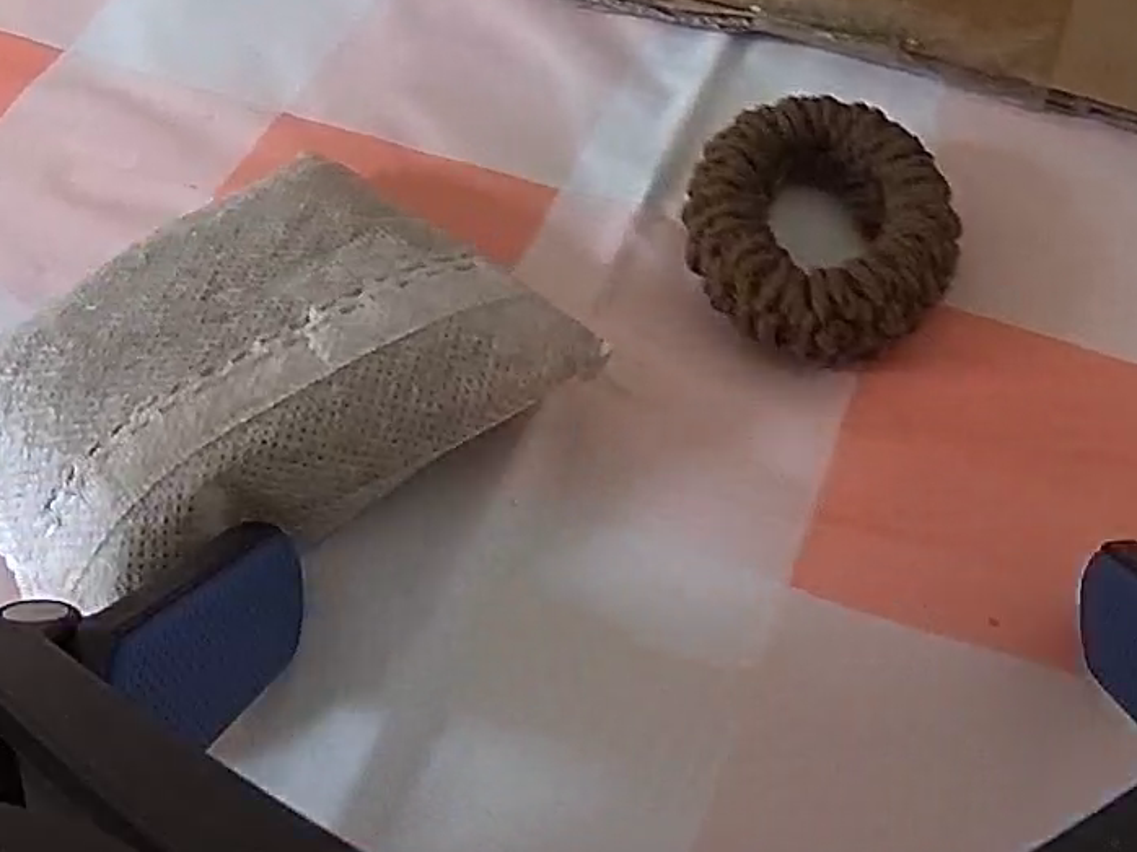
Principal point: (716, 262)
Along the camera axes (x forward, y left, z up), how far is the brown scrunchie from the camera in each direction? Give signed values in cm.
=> 17.3, -2.2, -0.7
